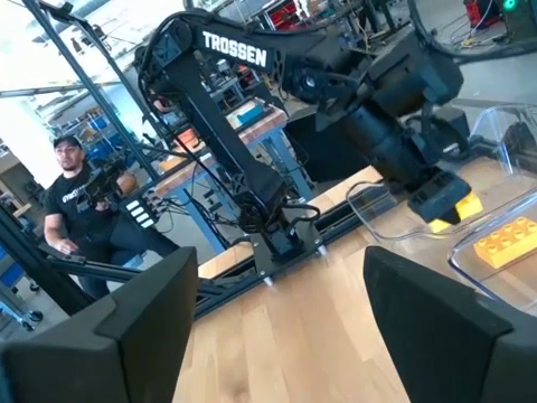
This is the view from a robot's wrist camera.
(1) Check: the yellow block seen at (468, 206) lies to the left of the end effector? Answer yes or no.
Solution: No
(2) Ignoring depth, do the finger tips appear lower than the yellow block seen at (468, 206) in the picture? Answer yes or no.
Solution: Yes
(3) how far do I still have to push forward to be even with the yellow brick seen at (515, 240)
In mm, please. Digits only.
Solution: 256
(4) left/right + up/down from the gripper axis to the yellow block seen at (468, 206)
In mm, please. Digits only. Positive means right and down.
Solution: 233, 94
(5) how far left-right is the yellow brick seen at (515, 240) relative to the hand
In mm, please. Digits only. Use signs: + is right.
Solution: 278
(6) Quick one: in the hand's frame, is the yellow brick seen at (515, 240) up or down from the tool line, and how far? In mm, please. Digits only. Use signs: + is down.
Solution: 124
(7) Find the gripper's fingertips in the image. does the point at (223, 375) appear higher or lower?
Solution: Lower
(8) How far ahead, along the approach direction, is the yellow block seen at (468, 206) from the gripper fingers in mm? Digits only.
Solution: 281
